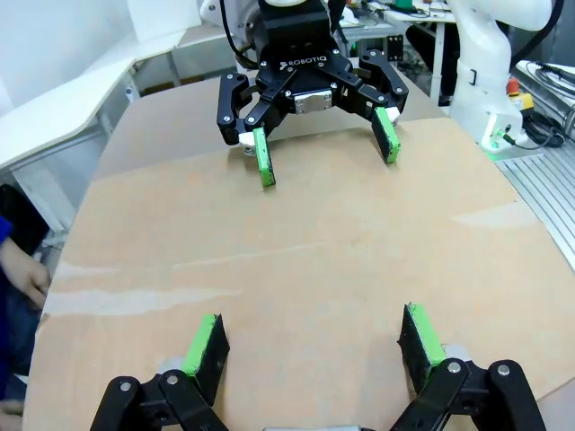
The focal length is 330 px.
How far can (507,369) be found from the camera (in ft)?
0.260

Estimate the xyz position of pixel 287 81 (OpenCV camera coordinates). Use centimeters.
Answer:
(0.6, -11.7, 25.2)

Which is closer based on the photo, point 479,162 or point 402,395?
point 402,395

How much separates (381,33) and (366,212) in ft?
3.940

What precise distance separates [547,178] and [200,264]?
1.841 feet

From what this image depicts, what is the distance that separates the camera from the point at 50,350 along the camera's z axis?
15.4cm

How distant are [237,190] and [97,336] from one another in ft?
0.484

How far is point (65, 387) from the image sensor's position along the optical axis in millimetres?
136

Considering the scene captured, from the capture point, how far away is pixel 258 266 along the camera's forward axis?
195 millimetres

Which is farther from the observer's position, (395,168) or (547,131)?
(547,131)

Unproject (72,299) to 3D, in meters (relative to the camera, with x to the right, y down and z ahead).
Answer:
(-0.140, 0.052, 0.184)

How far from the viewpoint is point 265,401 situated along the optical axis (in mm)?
134

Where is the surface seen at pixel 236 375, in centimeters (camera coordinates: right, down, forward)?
(-2.1, 7.4, 14.4)

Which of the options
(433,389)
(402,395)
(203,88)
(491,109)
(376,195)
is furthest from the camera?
(203,88)

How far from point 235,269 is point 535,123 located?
0.682 metres

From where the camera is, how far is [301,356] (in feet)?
0.492

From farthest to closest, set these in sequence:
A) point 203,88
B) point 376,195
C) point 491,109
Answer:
point 203,88, point 491,109, point 376,195

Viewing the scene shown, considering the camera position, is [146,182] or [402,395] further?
[146,182]

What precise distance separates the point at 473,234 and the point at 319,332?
0.123 m

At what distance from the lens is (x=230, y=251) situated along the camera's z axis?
0.673ft

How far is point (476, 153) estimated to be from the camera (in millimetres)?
251

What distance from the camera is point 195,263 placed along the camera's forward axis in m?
0.201

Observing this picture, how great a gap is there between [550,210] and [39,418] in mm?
613
